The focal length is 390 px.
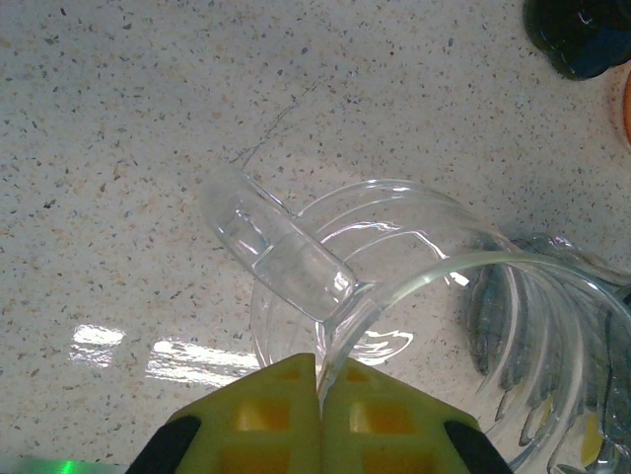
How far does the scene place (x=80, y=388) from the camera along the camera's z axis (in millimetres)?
206

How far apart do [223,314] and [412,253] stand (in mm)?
122

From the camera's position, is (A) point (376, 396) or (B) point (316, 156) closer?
(A) point (376, 396)

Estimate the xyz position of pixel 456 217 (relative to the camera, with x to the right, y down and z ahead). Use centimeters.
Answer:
(9.2, -1.2, 25.0)

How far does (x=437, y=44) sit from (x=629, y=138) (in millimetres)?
169

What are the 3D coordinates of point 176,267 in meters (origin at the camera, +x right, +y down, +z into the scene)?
(-0.077, 0.017, 0.212)

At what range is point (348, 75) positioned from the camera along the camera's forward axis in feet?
0.737

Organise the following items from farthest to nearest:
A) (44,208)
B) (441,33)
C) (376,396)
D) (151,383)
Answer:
(441,33) > (151,383) > (44,208) > (376,396)

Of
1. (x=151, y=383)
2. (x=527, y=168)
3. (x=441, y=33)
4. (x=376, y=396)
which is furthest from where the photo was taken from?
(x=527, y=168)

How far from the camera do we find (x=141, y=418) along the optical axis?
0.710 feet

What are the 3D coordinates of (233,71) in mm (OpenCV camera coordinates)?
(-45, -90, 208)

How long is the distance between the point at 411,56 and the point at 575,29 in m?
0.113

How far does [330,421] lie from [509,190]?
0.248 m

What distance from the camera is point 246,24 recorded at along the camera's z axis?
207 millimetres

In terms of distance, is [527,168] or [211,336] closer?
[211,336]

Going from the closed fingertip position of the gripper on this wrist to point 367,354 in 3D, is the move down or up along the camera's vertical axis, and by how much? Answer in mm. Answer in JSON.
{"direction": "down", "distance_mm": 42}

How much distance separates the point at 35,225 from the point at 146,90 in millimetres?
89

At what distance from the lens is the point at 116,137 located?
7.75 inches

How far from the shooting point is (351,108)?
0.746 feet

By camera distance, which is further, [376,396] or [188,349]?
[188,349]

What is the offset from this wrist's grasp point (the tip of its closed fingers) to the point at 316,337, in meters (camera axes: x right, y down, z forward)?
(0.000, 0.029, 0.150)

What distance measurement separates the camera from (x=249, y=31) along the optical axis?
208 millimetres

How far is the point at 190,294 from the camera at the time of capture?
0.216 m

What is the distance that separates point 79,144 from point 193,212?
0.065m

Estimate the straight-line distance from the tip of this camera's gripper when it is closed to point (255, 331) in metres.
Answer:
0.143

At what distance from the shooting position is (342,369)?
3.18 inches

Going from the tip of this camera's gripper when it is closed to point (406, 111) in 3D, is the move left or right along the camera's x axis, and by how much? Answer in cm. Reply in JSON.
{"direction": "right", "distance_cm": 5.5}
